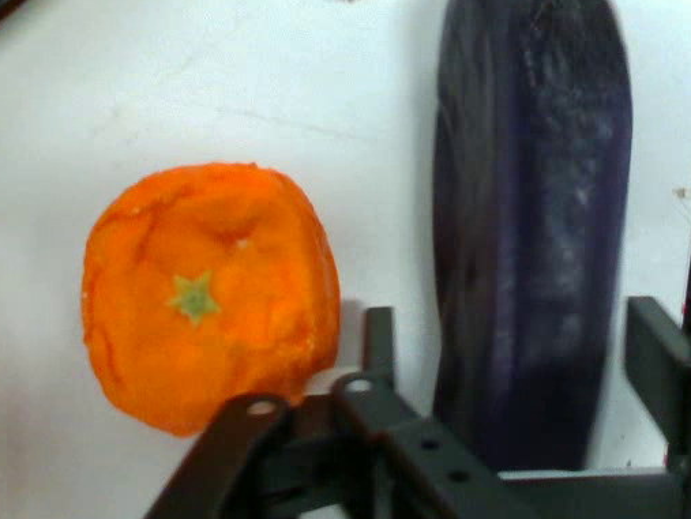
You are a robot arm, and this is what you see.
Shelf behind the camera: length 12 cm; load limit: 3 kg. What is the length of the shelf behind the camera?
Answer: The shelf behind the camera is 12 cm long.
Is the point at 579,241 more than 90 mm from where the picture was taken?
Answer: Yes.
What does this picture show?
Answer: A robot gripper is over a white surface with a round orange item and a long dark purple item that looks like an eggplant.
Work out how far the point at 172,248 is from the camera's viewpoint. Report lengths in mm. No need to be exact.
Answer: 161
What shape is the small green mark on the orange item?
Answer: A star.
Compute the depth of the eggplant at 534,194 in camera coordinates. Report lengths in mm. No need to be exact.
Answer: 164
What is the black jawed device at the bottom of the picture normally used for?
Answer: It is used for gripping and picking up objects.
